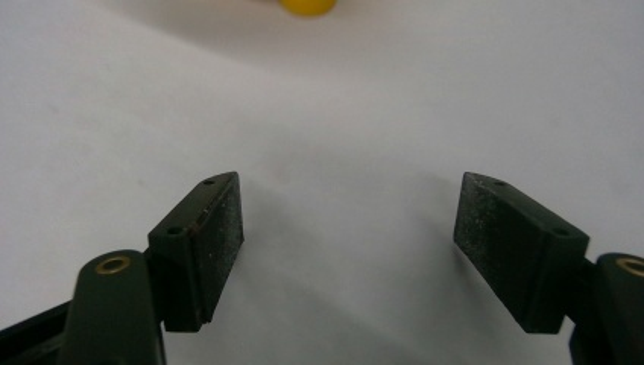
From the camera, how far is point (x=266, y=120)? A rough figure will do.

0.13 metres.

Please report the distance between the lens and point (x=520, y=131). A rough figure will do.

0.13 metres.

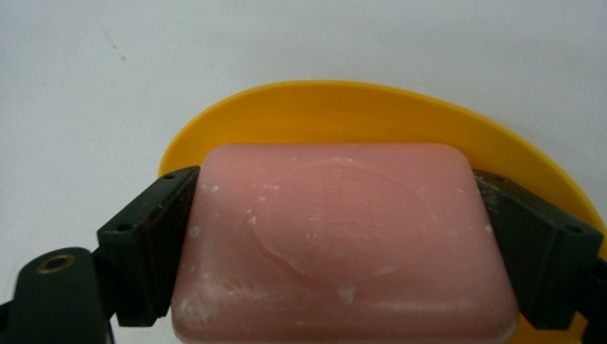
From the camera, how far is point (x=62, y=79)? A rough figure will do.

0.21 metres.

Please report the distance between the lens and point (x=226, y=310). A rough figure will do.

0.06 metres.

